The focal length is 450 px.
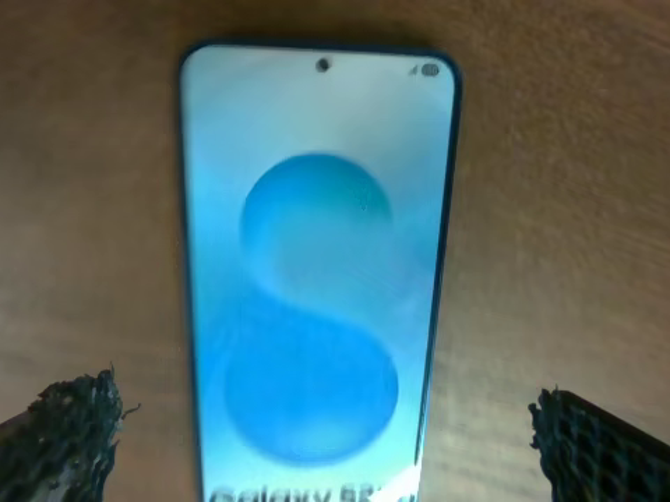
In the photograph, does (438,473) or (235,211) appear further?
(438,473)

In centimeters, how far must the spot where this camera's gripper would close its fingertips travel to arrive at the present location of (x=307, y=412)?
5.6

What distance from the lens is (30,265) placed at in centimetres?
13.4

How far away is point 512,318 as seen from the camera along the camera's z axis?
6.20 inches

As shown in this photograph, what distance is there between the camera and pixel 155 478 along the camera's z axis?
0.517 feet

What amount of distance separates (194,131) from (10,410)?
4.31 inches

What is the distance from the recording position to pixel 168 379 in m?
0.15

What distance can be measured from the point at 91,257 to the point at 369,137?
90 mm

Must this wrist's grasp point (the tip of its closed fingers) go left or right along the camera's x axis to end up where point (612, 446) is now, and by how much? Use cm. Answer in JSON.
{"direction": "right", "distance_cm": 4.9}

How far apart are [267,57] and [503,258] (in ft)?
0.32

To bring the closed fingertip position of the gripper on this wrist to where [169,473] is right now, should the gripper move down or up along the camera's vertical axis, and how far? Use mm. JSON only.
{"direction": "down", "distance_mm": 44}

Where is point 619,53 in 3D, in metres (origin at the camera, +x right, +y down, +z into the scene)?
(0.087, -0.061, 0.138)

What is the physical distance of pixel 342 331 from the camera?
14.2 cm

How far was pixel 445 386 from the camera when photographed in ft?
0.53

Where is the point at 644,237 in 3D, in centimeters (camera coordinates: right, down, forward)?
(10.7, -0.5, 15.5)

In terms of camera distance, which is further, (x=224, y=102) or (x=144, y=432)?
(x=144, y=432)

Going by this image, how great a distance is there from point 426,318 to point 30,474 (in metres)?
0.11

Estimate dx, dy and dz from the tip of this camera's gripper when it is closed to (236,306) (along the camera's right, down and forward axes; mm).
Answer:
(-29, -17, 42)

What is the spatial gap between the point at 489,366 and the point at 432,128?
8.7 cm

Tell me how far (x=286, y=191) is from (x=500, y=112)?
70mm

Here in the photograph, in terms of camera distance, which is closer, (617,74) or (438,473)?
(617,74)

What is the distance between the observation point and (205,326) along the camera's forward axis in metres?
0.14

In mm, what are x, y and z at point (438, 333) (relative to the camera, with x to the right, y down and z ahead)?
(36, 28, 155)

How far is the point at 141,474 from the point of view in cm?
15.6

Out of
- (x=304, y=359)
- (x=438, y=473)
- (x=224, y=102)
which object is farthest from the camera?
(x=438, y=473)

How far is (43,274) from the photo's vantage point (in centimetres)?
13.5

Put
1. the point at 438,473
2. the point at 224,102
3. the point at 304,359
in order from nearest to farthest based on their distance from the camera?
the point at 224,102 → the point at 304,359 → the point at 438,473
